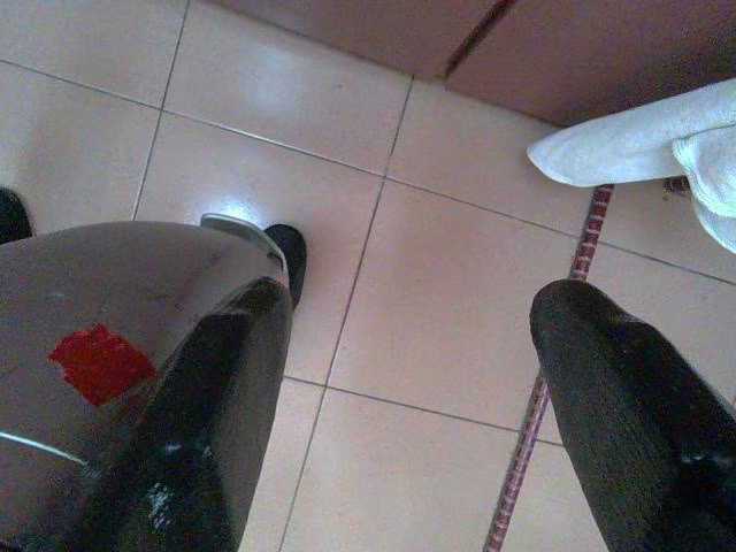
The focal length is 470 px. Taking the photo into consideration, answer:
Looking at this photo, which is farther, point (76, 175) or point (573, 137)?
point (76, 175)

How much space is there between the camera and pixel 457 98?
62.7 cm

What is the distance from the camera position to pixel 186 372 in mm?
66

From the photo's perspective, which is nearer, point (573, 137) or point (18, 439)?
point (18, 439)

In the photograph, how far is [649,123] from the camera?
362 millimetres

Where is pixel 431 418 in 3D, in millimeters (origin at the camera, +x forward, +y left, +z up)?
(686, -97, -222)

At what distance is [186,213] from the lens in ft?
2.01

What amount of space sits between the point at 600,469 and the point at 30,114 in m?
0.71

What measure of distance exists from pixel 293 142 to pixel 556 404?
0.57m

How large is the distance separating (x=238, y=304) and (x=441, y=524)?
29.46 inches

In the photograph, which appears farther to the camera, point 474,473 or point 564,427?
point 474,473

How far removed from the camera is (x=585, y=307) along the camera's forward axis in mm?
82

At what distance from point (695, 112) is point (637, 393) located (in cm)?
34.3

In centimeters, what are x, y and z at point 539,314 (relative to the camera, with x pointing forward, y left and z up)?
(9.9, -3.7, -1.0)

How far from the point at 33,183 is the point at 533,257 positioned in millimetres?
672

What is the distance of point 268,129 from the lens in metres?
0.60

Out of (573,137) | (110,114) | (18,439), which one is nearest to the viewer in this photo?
(18,439)

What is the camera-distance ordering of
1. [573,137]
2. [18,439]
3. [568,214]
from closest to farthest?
[18,439] < [573,137] < [568,214]

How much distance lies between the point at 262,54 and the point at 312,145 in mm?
129

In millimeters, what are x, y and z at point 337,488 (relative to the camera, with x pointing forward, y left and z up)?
(688, 43, -328)

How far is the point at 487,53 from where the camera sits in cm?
47.5

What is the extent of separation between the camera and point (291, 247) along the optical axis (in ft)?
2.00

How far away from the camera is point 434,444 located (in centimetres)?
69.1
